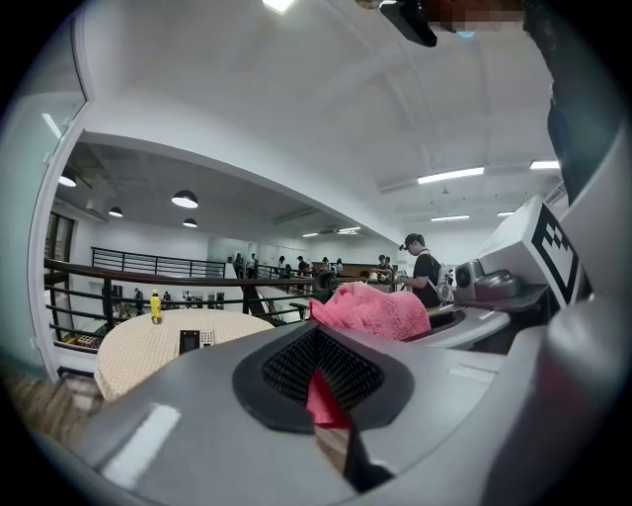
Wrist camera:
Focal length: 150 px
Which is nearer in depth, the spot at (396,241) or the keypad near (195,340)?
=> The keypad near (195,340)
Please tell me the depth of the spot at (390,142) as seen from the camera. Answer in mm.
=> Approximately 2796mm
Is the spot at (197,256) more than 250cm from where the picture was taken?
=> Yes
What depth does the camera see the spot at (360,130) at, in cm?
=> Approximately 261.2cm
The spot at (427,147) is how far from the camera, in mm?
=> Approximately 2650mm
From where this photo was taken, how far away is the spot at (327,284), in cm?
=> Approximately 140.7cm
